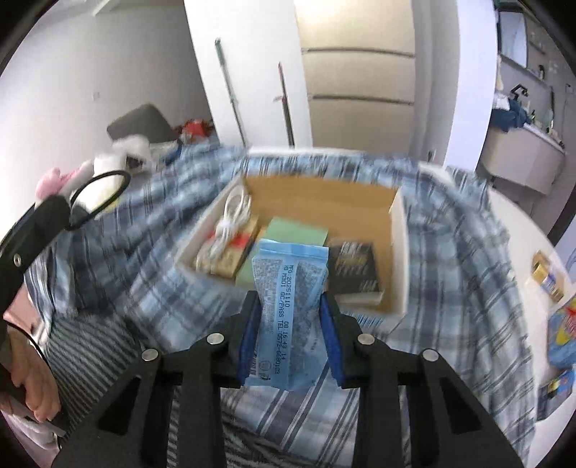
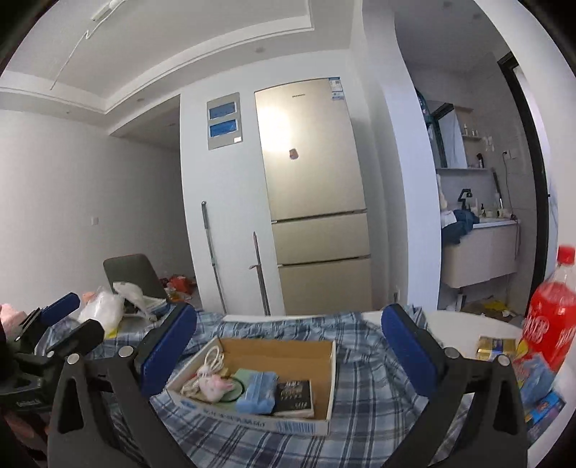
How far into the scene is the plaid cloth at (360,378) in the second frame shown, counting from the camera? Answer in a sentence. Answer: The plaid cloth at (360,378) in the second frame shown lies at roughly 29.7 centimetres from the camera.
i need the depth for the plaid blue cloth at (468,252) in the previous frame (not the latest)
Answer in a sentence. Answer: Looking through the camera, the plaid blue cloth at (468,252) in the previous frame (not the latest) is about 20.3 centimetres away.
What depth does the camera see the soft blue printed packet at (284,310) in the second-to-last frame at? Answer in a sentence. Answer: As far as I can tell, the soft blue printed packet at (284,310) in the second-to-last frame is 9.4 centimetres from the camera.
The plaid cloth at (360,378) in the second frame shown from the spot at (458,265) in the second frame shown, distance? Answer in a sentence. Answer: Between the plaid cloth at (360,378) in the second frame shown and the spot at (458,265) in the second frame shown, the distance is 128.3 centimetres.
